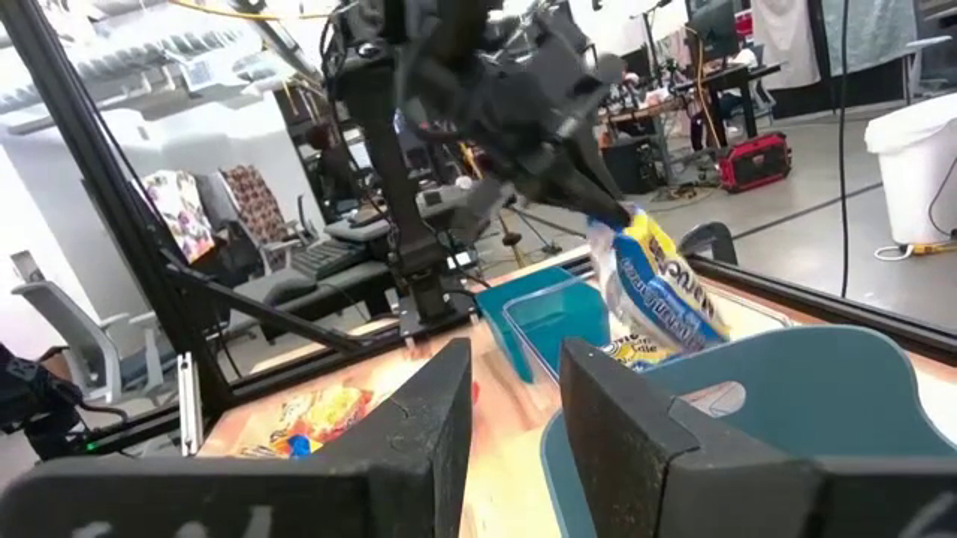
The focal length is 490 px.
How much more must the gripper move forward for its fingers to be level with the blue-and-yellow Maruchan packet at (655,292) in centimeters? No need to be exact. Answer: Looks like 23 cm.
How far left/right must the TCP travel to sit in line with the blue-and-yellow Maruchan packet at (655,292) in centimeters? No need to be exact. Answer: 12 cm to the right, roughly.
